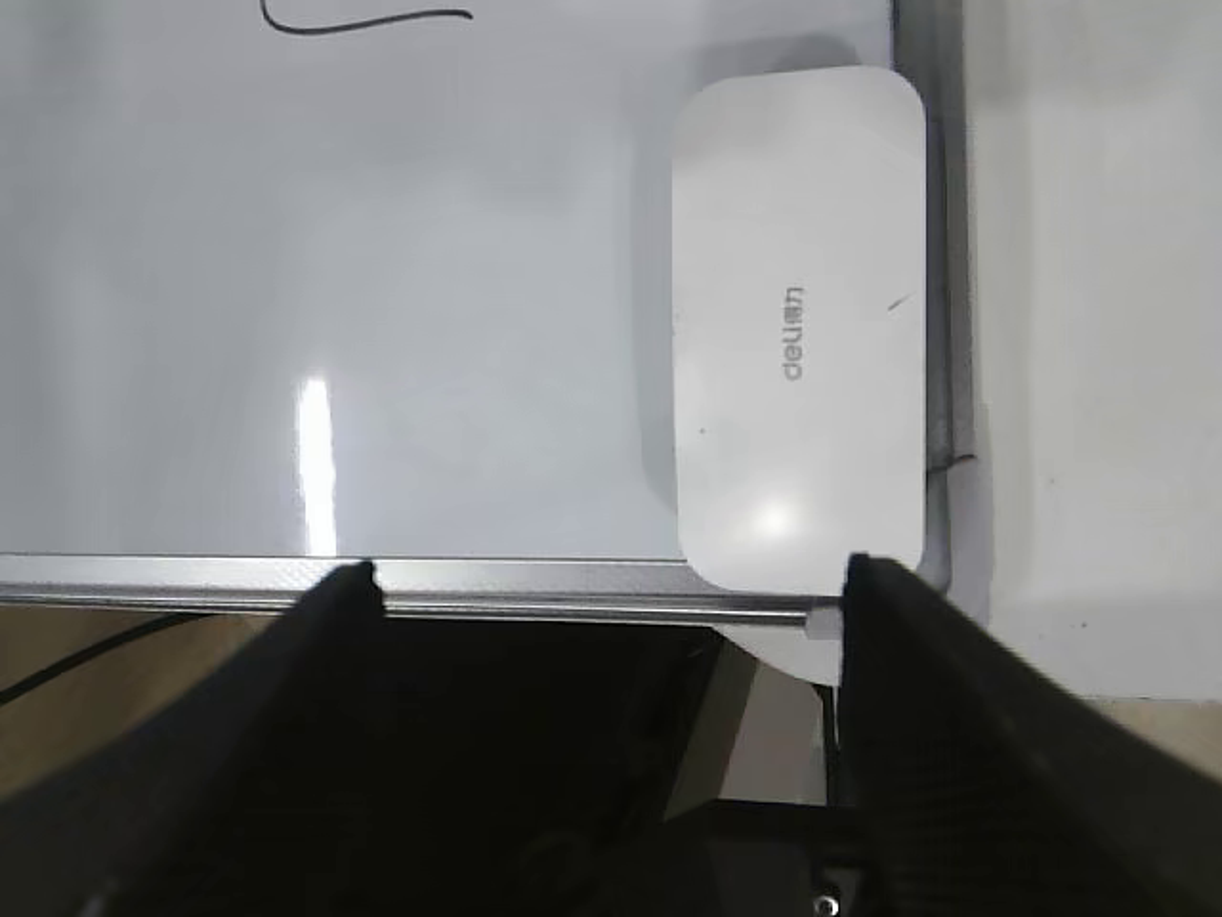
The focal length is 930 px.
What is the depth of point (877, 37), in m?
0.251
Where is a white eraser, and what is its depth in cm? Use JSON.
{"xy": [804, 325], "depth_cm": 22.7}
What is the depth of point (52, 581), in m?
0.328
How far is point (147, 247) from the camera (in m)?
0.313
